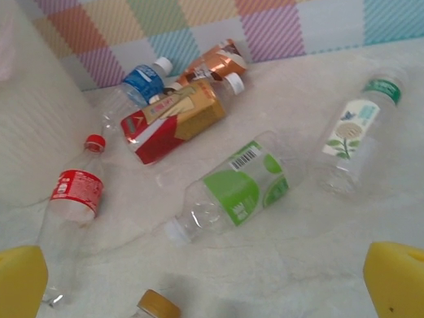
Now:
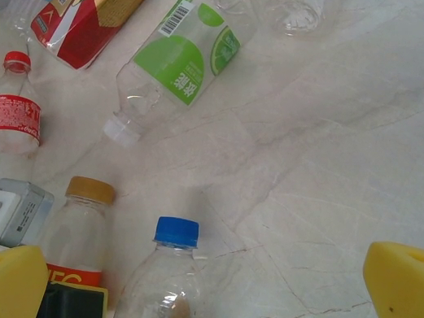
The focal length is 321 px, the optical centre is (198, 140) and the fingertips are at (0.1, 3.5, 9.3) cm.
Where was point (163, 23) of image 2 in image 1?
[233, 159]
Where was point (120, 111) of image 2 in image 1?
[181, 216]
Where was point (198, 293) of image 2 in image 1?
out of view
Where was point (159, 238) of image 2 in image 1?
out of view
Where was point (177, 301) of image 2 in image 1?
out of view
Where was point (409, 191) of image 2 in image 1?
out of view
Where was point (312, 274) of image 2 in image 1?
out of view
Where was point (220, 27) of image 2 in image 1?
[278, 174]
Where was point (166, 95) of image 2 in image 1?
[223, 216]
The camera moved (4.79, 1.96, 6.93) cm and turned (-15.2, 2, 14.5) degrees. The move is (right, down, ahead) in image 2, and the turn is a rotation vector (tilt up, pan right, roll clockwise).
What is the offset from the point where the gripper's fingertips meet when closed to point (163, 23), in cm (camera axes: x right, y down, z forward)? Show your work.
In image 1: (233, 159)
Lens distortion: small
Without the rotation = (233, 159) rotated by (15.2, -2, -14.5) degrees = (215, 66)
Parallax in x = 215 - 163 = 52 px
Pixels from centre = 215 - 198 = 17 px
Depth = (focal length * move right - pixels from centre * move ahead) / parallax = (321 * 4.79 - 17 * 6.93) / 52 = (1537.59 - 117.81) / 52 = 1419.78 / 52 = 27.3 cm
Right of the camera = (x - centre x) * depth / focal length = (163 - 198) * 27.3 / 321 = -3.0 cm
Down from the camera = (y - centre y) * depth / focal length = (23 - 140) * 27.3 / 321 = -10.0 cm
From the fingertips = (right, down, depth) - fingertips = (-3.0, -10.0, 27.3) - (0.1, 3.5, 9.3) = (-3.1, -13.5, 18.0) cm
Between the fingers? no
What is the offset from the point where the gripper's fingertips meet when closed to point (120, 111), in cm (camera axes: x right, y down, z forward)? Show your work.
In image 1: (181, 216)
Lens distortion: small
Without the rotation = (181, 216) rotated by (15.2, -2, -14.5) degrees = (179, 134)
Parallax in x = 179 - 120 = 59 px
Pixels from centre = 179 - 198 = -19 px
Depth = (focal length * move right - pixels from centre * move ahead) / parallax = (321 * 4.79 - (-19) * 6.93) / 59 = (1537.59 - (-131.67)) / 59 = 1669.26 / 59 = 28.3 cm
Right of the camera = (x - centre x) * depth / focal length = (120 - 198) * 28.3 / 321 = -6.9 cm
Down from the camera = (y - centre y) * depth / focal length = (111 - 140) * 28.3 / 321 = -2.6 cm
From the fingertips = (right, down, depth) - fingertips = (-6.9, -2.6, 28.3) - (0.1, 3.5, 9.3) = (-7.0, -6.1, 19.0) cm
Between the fingers? no
